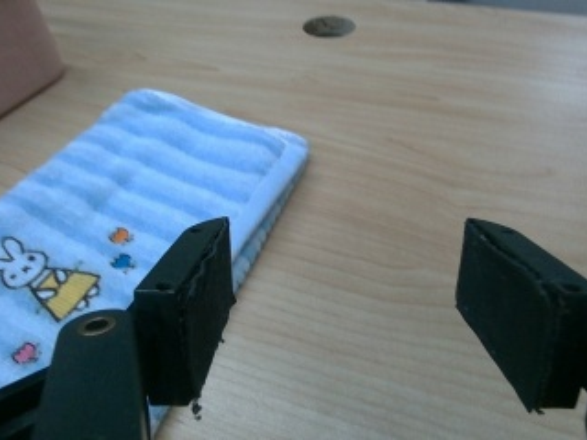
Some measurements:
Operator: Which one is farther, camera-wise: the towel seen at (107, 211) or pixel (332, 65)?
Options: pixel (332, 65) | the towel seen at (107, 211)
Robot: pixel (332, 65)
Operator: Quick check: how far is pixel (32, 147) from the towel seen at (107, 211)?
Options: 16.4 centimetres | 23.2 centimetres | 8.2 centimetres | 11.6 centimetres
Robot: 11.6 centimetres
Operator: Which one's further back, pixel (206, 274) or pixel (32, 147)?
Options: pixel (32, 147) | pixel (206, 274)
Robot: pixel (32, 147)
